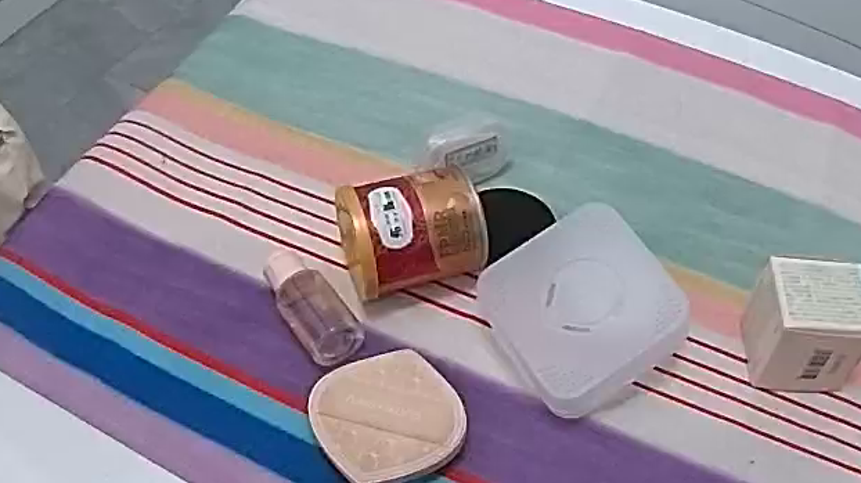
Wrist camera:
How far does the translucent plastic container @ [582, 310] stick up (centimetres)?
4.5 cm
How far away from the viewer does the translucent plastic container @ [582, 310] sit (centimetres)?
38.0 cm
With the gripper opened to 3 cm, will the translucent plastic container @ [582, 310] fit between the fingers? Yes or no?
No
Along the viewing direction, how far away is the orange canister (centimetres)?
39.3 cm
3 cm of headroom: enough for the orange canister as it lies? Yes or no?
No
